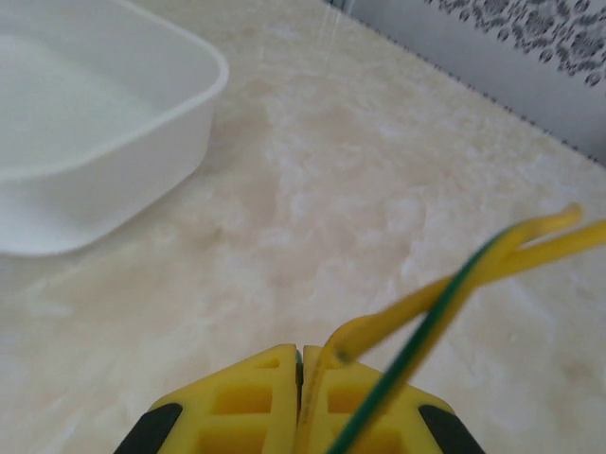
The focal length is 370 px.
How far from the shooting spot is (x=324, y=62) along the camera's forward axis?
0.400 metres

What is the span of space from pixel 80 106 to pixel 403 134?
0.853 ft

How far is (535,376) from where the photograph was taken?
7.73 inches

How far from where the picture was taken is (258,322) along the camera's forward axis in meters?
0.184

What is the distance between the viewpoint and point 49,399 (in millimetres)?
143

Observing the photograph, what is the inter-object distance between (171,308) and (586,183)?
0.385 m

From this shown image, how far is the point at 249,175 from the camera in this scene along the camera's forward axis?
0.253 metres

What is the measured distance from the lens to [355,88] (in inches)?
14.78

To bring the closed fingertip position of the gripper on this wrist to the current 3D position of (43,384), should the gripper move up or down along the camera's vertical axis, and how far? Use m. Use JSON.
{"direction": "down", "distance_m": 0.027}

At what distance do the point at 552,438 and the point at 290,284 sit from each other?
0.480 ft

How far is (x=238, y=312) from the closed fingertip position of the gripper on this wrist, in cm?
9.6

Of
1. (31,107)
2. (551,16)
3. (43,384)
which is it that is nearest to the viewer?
(43,384)

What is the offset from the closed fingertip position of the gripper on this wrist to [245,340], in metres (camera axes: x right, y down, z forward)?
(-0.025, 0.018, 0.082)

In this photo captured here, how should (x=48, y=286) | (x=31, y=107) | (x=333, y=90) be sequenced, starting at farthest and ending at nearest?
(x=333, y=90)
(x=31, y=107)
(x=48, y=286)

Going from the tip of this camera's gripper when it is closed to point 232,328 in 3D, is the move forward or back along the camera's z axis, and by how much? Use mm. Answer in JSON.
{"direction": "forward", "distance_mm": 85}

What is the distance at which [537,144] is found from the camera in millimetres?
382

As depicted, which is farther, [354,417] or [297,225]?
[297,225]

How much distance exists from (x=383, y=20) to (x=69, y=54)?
47.4 cm

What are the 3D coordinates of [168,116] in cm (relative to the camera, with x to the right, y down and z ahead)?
(-5.9, -5.2, 16.9)

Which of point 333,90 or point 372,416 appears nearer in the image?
point 372,416

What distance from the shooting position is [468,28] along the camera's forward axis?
50.1cm

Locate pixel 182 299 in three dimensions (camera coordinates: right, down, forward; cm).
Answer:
(-5.6, 3.4, 18.3)

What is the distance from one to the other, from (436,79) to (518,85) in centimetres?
13.5

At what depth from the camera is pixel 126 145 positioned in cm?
15.4

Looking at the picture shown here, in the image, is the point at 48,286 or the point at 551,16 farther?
the point at 551,16

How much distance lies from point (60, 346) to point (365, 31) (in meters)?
0.502

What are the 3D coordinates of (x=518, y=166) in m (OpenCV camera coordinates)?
(0.206, -0.059, 0.342)
